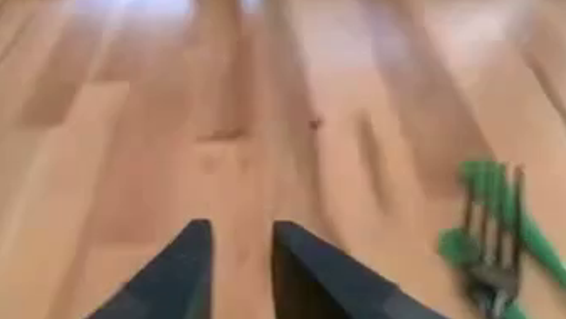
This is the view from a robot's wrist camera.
How far is the dark metal fork seen at 494,242 from where the picture was taken?
(A) 73.2 cm (B) 27.0 cm (C) 44.5 cm
(B)
Quick one: depth of the point at 71,267?
(A) 104.1 cm (B) 26.2 cm (C) 52.2 cm
(B)
Please identify which of the point at 153,20 and the point at 158,272 is nearest the camera.
(A) the point at 158,272 (B) the point at 153,20
(A)
Would you say the point at 234,37 sits under 30 cm away from the camera?
(A) No (B) Yes
(A)
Checking: how far is the point at 27,133 from my camera right now?
(A) 10.5 cm (B) 35.0 cm (C) 63.9 cm (D) 19.2 cm
(B)
What's the range from the camera to the point at 86,155?
(A) 9.9 cm (B) 33.1 cm (C) 22.2 cm (D) 14.8 cm
(B)
What's the 3D distance the dark metal fork seen at 494,242 to the point at 86,155?
(A) 53.2 cm (B) 23.3 cm (C) 80.4 cm (D) 35.2 cm
(B)
